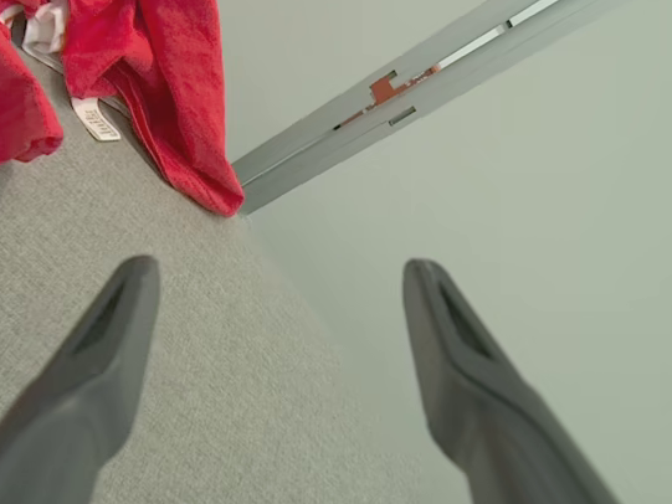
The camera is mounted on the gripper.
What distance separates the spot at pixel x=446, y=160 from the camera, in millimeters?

~771 millimeters.

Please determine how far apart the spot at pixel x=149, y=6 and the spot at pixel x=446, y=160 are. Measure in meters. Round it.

~0.50 meters.

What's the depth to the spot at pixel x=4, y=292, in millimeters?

~222 millimeters.

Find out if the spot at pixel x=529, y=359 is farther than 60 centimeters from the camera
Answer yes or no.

Yes.

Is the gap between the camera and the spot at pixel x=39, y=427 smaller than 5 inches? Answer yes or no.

Yes.

